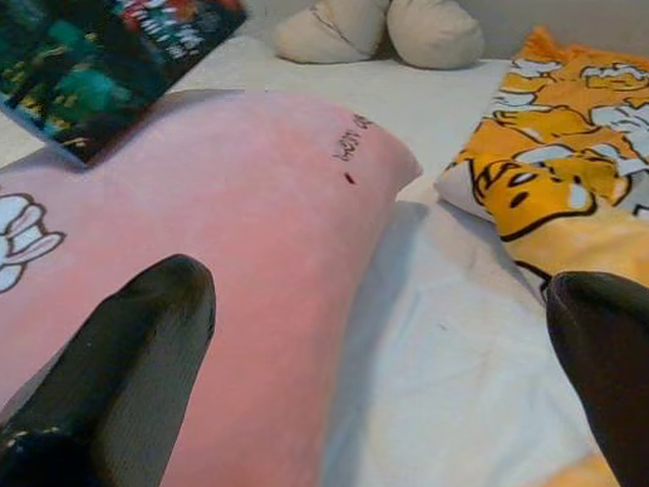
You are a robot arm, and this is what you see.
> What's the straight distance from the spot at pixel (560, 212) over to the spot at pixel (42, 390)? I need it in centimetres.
37.4 centimetres
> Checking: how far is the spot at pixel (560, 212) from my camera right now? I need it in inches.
14.7 inches
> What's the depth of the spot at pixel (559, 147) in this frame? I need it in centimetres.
62.0 centimetres
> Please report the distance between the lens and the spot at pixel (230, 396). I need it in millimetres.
201 millimetres
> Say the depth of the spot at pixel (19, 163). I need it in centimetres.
29.5 centimetres
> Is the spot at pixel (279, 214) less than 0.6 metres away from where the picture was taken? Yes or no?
Yes
